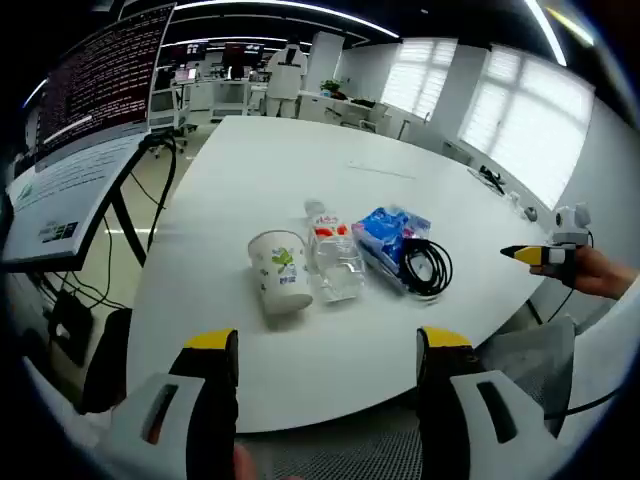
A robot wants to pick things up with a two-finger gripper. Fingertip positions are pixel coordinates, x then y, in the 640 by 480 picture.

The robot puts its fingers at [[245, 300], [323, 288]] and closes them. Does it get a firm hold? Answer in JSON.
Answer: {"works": true}

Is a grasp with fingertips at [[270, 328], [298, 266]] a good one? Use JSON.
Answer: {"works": false, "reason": "finger_hits_object"}

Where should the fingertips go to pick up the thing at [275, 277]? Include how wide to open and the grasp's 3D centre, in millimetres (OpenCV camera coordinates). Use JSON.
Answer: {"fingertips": [[244, 275], [314, 270]], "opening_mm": 83, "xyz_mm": [-53, 39, 235]}

